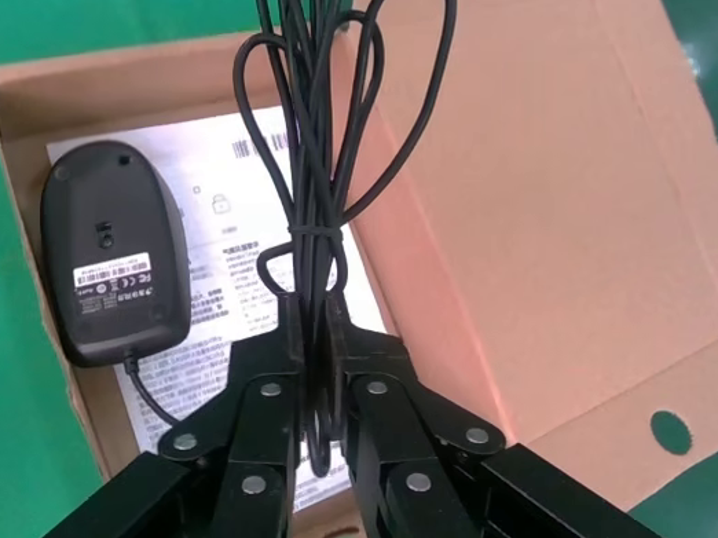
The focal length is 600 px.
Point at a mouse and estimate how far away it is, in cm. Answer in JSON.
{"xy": [113, 253], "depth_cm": 26.2}
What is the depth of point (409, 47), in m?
0.310
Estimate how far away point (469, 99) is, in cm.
31.6
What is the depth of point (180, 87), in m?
0.301
